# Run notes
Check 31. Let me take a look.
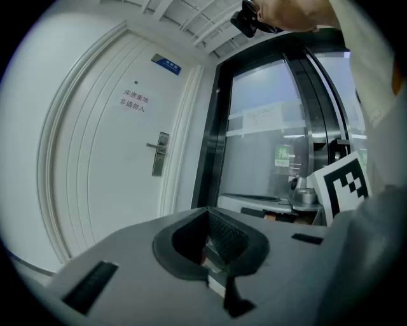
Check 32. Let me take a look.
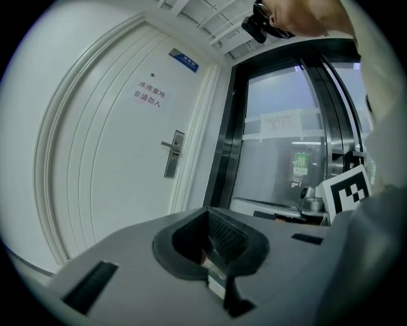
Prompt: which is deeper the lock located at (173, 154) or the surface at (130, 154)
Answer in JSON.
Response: {"estimate": "lock located at (173, 154)"}

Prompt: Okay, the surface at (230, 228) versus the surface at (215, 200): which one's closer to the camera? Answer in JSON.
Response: {"estimate": "surface at (230, 228)"}

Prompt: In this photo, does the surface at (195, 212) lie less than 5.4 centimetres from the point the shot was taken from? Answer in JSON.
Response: {"estimate": false}

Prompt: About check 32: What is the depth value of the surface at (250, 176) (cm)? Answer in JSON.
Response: {"estimate_cm": 70.2}

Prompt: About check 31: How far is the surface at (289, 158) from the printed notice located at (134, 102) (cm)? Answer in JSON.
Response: {"estimate_cm": 112.5}

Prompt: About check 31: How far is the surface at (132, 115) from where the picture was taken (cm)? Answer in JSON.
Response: {"estimate_cm": 52.5}

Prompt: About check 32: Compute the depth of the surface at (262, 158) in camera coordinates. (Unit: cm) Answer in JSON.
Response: {"estimate_cm": 67.5}

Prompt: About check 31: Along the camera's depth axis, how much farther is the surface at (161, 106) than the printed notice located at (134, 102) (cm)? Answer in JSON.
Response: {"estimate_cm": 14.1}

